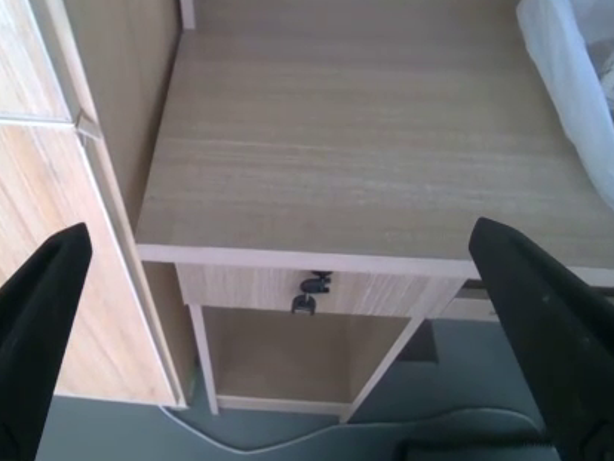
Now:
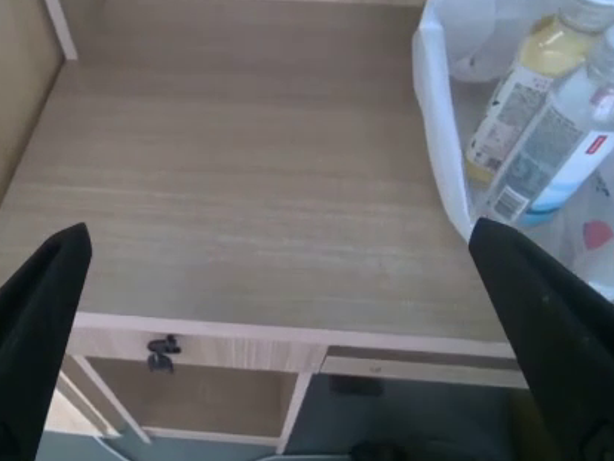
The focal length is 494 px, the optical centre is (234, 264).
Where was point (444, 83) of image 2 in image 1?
[578, 39]
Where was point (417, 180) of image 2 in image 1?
[537, 133]
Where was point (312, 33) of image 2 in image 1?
[410, 3]
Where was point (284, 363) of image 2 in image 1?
[410, 305]
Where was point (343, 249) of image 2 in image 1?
[481, 194]
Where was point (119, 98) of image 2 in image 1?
[242, 62]
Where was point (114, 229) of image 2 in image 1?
[265, 177]
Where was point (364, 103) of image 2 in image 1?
[473, 65]
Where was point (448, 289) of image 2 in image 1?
[585, 227]
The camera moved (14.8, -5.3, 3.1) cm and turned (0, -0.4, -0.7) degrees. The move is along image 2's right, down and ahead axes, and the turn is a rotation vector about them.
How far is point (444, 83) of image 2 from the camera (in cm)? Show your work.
Match in image 1: (578, 39)
Lens distortion: small
Corrected for the turn = (578, 39) rotated by (0, 0.4, 0.7) degrees = (586, 42)
Shift in x = 586 - 444 = 142 px
Pixels from centre = 586 - 234 = 352 px
Depth = (focal length * move right - pixels from centre * move ahead) / shift = (494 * 14.8 - 352 * 3.1) / 142 = (7311.2 - 1091.2) / 142 = 6220 / 142 = 43.8 cm
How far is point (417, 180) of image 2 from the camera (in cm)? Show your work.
Match in image 1: (537, 133)
Lens distortion: small
Corrected for the turn = (537, 133) rotated by (0, 0.4, 0.7) degrees = (543, 136)
Shift in x = 543 - 417 = 126 px
Pixels from centre = 543 - 234 = 309 px
Depth = (focal length * move right - pixels from centre * move ahead) / shift = (494 * 14.8 - 309 * 3.1) / 126 = (7311.2 - 957.9) / 126 = 6353.3 / 126 = 50.4 cm
